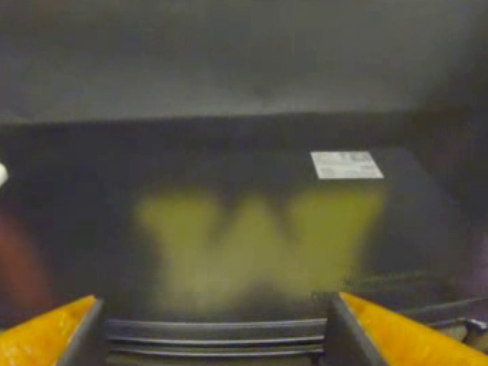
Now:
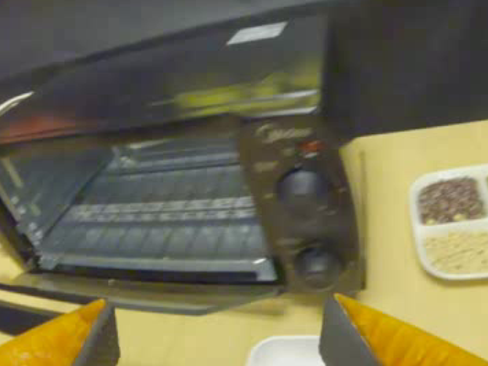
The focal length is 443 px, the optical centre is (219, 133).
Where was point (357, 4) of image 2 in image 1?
[377, 118]
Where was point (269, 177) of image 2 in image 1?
out of view
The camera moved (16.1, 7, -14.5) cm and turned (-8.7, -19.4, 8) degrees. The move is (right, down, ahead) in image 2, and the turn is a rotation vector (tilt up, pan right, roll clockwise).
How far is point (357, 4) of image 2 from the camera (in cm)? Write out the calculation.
Same point in image 1: (377, 118)
Lens distortion: too large to triangulate
Depth by eye ≈ 56.9 cm
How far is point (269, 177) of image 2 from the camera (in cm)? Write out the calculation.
Same point in image 1: out of view, so can't triangulate
Depth by eye ≈ 27.1 cm
